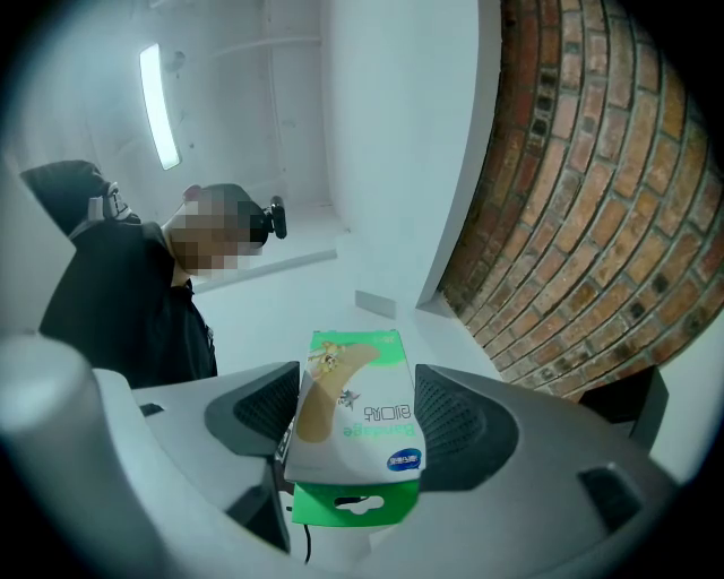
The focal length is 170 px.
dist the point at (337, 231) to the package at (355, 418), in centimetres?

153.2 cm

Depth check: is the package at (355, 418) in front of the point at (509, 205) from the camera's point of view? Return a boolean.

true

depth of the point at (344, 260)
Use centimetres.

110.7 cm

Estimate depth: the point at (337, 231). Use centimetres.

149.3 cm

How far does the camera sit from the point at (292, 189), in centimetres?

172.8 cm

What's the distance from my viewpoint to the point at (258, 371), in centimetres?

6.8 cm

